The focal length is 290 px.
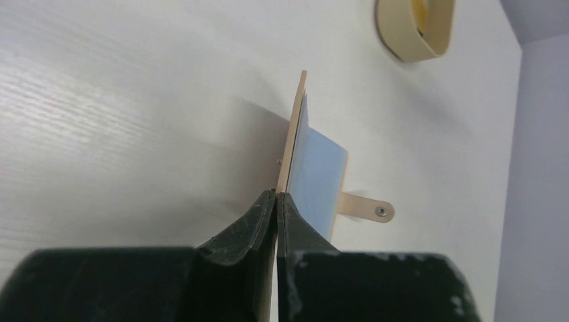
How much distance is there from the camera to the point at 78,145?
0.157m

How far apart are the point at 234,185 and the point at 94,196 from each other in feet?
0.291

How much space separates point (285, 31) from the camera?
0.806 feet

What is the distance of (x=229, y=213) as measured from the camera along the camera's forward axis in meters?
0.215

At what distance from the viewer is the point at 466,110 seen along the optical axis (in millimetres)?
502

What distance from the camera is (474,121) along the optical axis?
52.8 centimetres

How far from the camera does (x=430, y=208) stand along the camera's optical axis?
422mm

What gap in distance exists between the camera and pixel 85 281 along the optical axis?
0.104 ft

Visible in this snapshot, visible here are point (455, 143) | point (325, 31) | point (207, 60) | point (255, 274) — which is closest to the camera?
point (255, 274)

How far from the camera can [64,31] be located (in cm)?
15.2

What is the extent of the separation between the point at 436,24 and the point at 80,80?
1.273 ft

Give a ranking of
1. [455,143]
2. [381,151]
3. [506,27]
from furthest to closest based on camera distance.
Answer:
[506,27] > [455,143] > [381,151]

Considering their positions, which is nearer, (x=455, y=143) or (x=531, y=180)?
(x=455, y=143)

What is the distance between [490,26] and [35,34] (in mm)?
715

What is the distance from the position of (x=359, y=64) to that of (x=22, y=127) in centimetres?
28.1

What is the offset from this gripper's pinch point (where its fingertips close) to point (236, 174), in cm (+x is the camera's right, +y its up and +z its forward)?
(-3.4, 0.9, 6.9)

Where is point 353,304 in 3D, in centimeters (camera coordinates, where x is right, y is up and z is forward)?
(0.7, -1.5, 3.0)

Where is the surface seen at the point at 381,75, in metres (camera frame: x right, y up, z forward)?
(0.107, 0.103, 0.336)

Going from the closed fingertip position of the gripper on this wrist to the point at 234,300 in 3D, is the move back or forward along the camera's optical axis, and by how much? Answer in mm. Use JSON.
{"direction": "back", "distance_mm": 95}

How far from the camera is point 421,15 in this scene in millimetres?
374

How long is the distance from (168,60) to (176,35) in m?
0.018

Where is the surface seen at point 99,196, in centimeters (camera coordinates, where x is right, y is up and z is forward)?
(-10.7, -1.8, 16.3)

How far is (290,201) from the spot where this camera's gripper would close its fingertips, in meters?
0.024

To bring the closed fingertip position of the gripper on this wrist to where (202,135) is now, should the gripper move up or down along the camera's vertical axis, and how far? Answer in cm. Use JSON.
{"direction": "up", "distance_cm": 3.6}

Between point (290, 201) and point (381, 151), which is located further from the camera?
point (381, 151)

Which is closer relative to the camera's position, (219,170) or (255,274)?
(255,274)

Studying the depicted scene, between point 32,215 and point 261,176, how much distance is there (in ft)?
0.457
